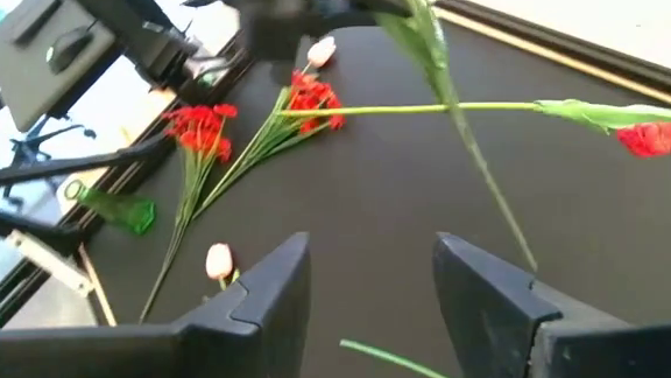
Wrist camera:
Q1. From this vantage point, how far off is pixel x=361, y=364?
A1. 428mm

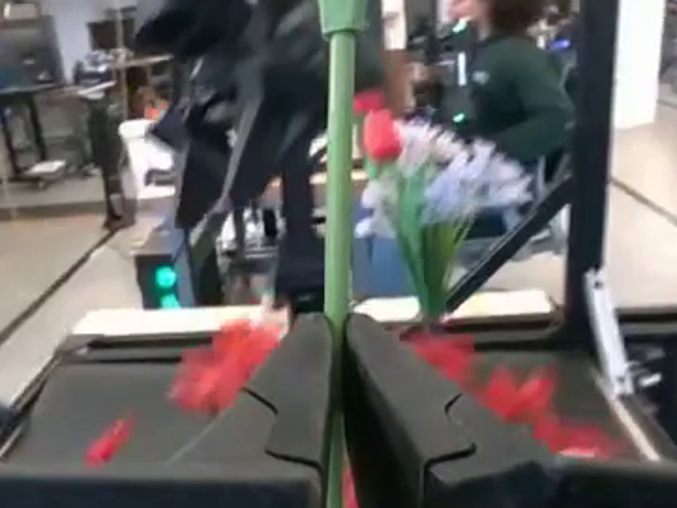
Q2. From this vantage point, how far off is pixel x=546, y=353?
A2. 825mm

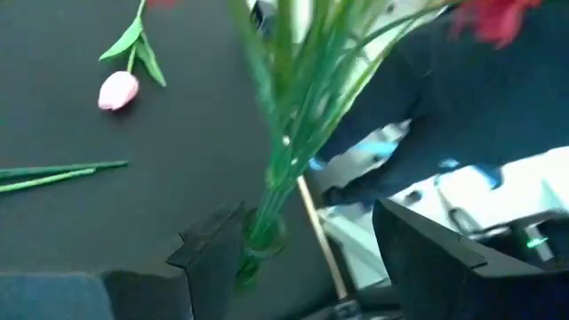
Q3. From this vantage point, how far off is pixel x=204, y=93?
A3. 401mm

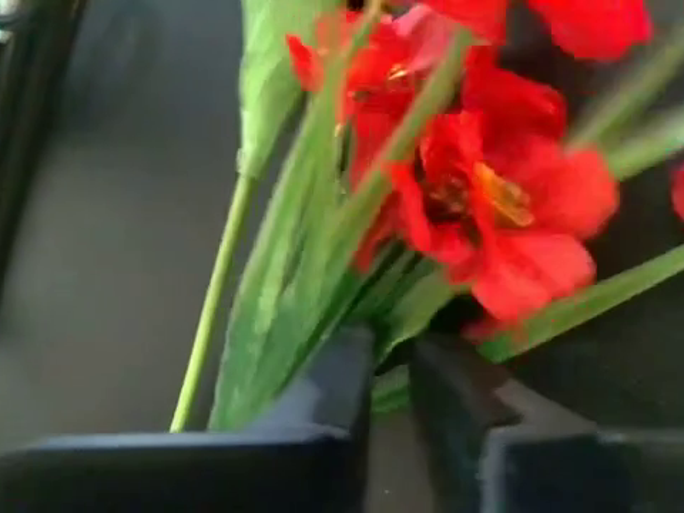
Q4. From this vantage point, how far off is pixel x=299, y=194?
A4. 103mm

